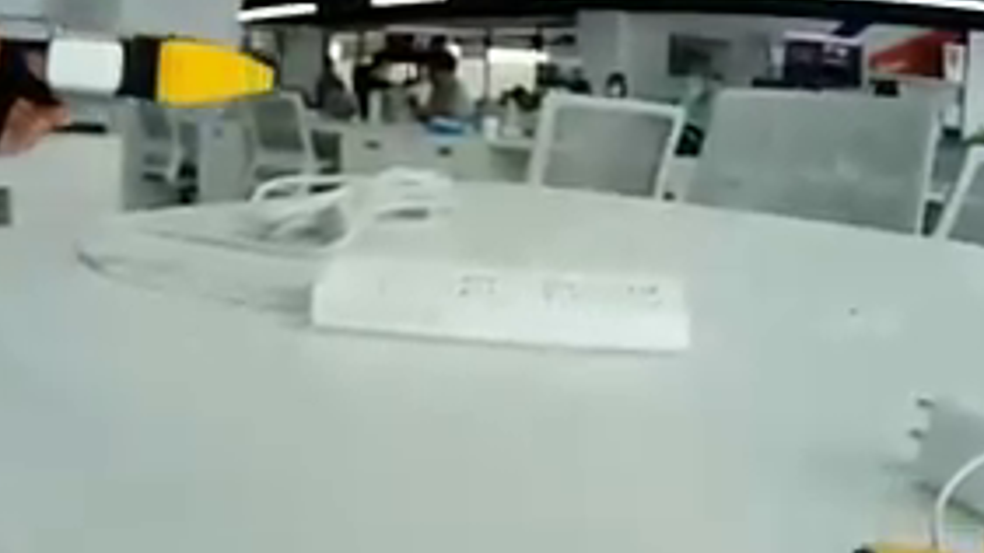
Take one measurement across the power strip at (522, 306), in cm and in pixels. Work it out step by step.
Physical span ≈ 20.7 cm
Endpoints: (313, 293), (687, 317)
Apparent span = √((687 − 313)² + (317 − 293)²) = 375 px
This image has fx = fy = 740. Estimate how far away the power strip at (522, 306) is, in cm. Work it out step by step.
Distance from the camera = focal length × physical span ÷ apparent span = 740 × 20.7 ÷ 375 = 40.8 cm
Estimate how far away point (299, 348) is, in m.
0.37
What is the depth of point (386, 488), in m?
0.24
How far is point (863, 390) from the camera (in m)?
0.32
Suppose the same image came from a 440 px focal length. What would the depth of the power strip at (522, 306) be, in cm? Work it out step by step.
Distance from the camera = focal length × physical span ÷ apparent span = 440 × 20.7 ÷ 375 = 24.3 cm
